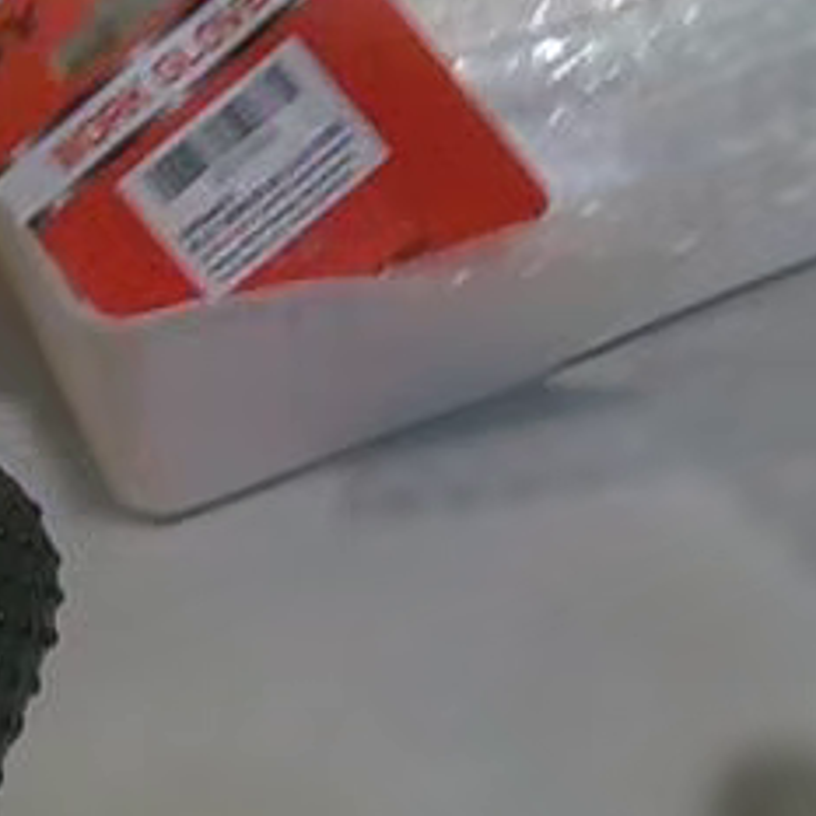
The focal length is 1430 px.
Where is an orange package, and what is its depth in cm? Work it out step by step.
Location: (201, 103)
Opposite edges: (44, 246), (392, 4)
Apparent size = √((392 - 44)² + (246 - 4)²) = 424 px
True size ≈ 5.2 cm
Depth = focal length × true size / apparent size = 1430 × 5.2 / 424 = 17.5 cm
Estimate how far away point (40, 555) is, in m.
0.102
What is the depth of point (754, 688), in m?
0.143
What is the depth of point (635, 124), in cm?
18.0
